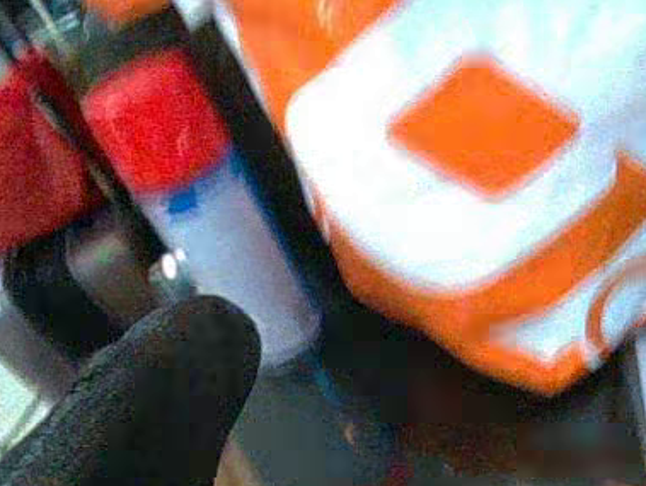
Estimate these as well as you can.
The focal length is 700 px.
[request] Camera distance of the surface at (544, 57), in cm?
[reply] Roughly 27.2 cm from the viewpoint.
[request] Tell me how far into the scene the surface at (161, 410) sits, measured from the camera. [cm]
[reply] It's roughly 7.6 cm from the lens.
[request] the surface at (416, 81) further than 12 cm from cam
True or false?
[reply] true
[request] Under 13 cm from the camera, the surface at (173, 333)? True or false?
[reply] true
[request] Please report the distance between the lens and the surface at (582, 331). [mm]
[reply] Roughly 334 mm from the viewpoint.
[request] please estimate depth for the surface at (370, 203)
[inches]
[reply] Maybe 12.5 in.
